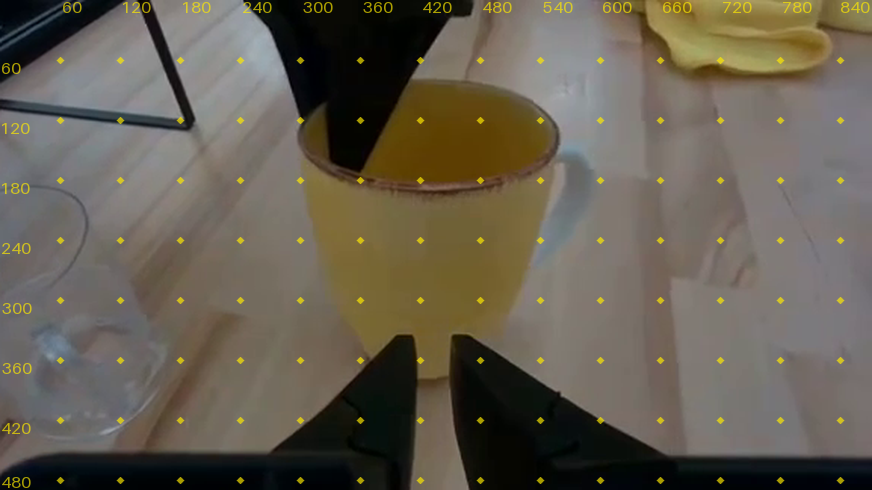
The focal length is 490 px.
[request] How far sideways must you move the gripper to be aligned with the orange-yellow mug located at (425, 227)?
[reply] left 0.1 centimeters
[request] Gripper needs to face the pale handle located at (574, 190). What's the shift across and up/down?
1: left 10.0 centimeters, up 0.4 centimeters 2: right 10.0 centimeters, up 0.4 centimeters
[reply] 2
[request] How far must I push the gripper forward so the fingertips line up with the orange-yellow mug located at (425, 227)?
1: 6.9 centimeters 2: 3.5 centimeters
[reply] 2
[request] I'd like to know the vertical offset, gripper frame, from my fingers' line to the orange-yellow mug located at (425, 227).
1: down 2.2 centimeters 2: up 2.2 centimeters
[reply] 2
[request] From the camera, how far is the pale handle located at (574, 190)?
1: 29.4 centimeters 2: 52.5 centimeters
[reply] 1
